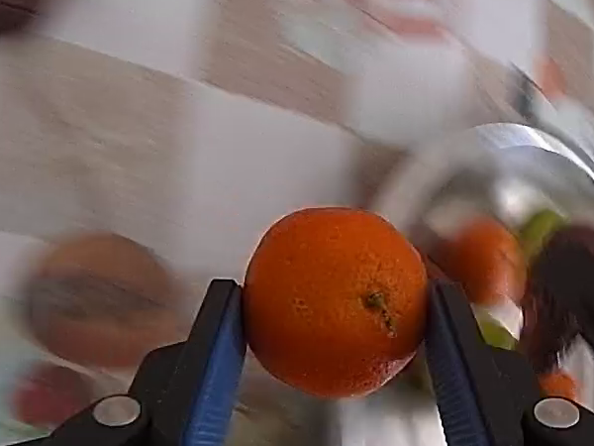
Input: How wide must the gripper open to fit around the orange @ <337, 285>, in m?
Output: About 0.035 metres.
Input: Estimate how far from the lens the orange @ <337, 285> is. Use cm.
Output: It's about 10.7 centimetres away.
